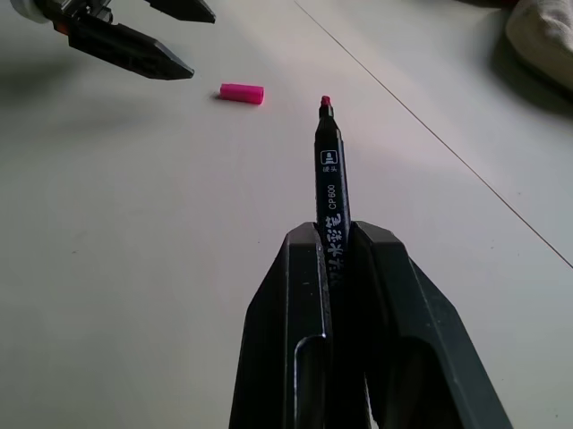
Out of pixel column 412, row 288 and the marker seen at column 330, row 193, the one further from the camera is the marker seen at column 330, row 193.
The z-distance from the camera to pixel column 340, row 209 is 9 cm.
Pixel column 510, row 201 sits 24 cm from the camera.
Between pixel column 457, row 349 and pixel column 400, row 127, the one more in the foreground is pixel column 457, row 349.
